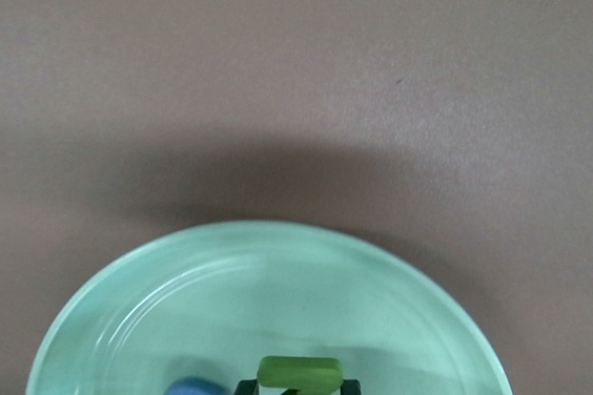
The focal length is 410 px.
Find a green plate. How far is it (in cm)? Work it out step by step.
Pixel: (211, 298)
Edge pixels: (36, 358), (489, 345)
Apparent size = sqrt((489 - 36)**2 + (358 - 345)**2) = 453 px
True size ~ 17.1 cm
Distance from the camera = focal length * true size / apparent size = 410 * 17.1 / 453 = 15.5 cm
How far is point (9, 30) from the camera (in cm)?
15.3
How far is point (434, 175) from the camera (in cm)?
15.6
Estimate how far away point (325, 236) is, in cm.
14.0
